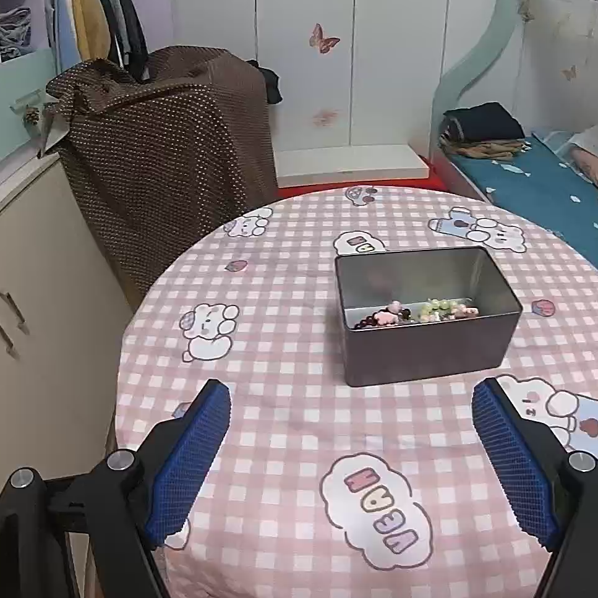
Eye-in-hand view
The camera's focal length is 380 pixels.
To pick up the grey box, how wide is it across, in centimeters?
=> 11.4
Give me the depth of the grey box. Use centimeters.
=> 28.9
